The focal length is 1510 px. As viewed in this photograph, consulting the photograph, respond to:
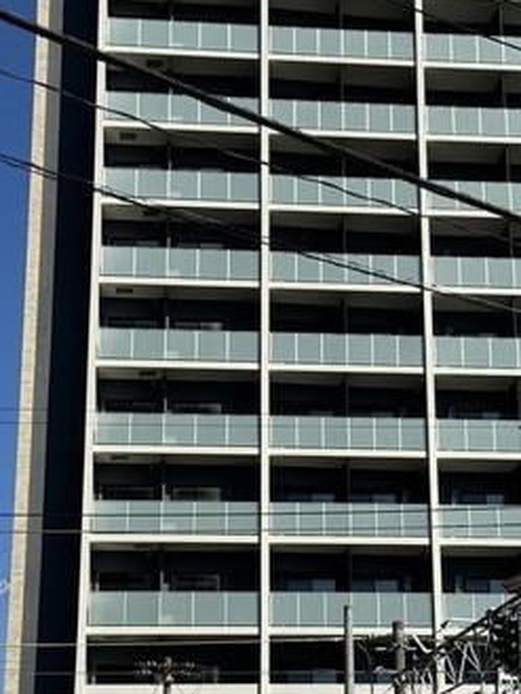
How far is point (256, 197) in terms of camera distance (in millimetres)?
50861

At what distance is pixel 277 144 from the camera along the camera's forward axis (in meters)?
52.6

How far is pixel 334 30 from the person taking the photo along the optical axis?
2096 inches

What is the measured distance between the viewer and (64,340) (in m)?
51.2

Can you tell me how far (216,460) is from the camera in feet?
159

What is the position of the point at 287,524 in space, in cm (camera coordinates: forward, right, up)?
(4784, 87, -562)

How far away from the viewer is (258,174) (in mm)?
51118

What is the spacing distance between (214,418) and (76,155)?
11.6m

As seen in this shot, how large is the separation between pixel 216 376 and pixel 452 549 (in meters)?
9.51

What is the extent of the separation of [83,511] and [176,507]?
2.91 m

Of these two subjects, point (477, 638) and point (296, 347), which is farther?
point (296, 347)

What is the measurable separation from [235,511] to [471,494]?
8.22m

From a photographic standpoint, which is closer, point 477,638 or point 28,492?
point 477,638

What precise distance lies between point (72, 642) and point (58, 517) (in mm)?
4099

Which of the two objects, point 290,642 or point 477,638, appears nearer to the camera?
point 477,638

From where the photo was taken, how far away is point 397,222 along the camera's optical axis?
52.3 meters

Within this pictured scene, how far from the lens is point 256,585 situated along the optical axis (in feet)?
158

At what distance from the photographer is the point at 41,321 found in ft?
168

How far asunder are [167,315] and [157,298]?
2.24ft

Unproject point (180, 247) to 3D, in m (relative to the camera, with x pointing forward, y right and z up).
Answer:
(50.52, -2.66, 3.30)

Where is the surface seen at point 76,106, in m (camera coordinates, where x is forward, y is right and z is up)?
(54.36, -6.52, 8.56)
